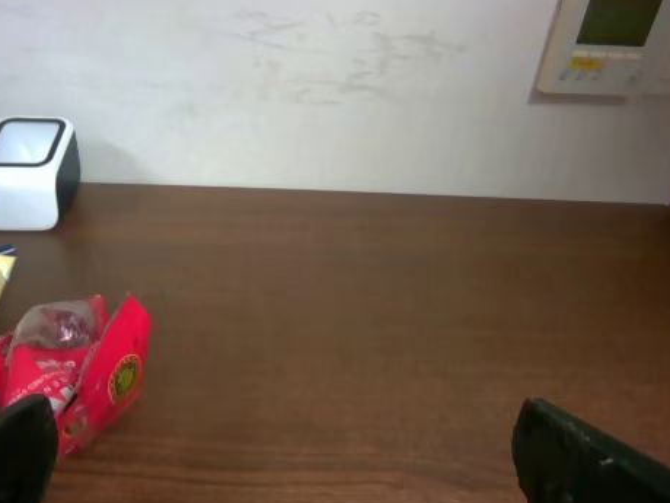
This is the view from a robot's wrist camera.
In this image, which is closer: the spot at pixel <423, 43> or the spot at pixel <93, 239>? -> spot at pixel <93, 239>
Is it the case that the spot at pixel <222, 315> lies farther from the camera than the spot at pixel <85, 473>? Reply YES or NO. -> YES.
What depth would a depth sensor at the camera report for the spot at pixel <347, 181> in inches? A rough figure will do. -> 25
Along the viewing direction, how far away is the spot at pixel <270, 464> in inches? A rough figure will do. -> 11
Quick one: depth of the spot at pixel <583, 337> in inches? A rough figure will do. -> 16
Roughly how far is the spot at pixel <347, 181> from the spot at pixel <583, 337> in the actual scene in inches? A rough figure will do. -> 13
